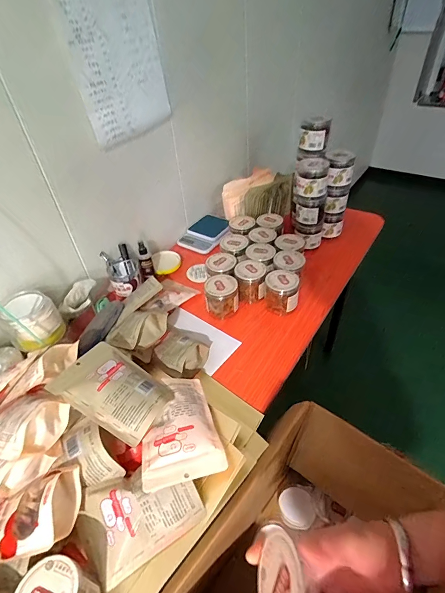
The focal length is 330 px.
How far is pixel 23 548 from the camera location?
0.436 metres

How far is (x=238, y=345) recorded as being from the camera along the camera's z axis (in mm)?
778

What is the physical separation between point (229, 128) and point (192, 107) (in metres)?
0.162

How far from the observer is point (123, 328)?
2.417 feet

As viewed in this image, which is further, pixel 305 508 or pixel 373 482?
pixel 305 508

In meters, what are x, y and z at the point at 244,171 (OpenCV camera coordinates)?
(0.088, -0.508, 1.347)

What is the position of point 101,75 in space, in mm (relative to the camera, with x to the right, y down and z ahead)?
(-266, -485, 726)

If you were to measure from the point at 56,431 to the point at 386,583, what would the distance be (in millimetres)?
475

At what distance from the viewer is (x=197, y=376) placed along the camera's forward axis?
0.716m

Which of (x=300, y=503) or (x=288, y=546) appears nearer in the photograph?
(x=288, y=546)

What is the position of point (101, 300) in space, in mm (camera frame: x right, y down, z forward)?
(-313, 11, 853)

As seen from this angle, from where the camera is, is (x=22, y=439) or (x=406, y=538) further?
(x=22, y=439)

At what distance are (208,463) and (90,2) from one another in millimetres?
900

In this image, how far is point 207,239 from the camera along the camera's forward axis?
1.083 m

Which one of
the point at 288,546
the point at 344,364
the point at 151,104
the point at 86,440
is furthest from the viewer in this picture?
the point at 344,364

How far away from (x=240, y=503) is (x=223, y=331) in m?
0.372

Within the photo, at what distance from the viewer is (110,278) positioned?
0.886m

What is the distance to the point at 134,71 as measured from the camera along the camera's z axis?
31.25 inches

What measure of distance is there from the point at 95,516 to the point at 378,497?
0.460 m

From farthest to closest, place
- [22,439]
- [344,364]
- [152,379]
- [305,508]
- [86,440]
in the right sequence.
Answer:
[344,364] → [305,508] → [152,379] → [86,440] → [22,439]

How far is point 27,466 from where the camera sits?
50.4cm

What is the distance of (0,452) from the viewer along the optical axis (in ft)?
1.590

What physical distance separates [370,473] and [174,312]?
552mm
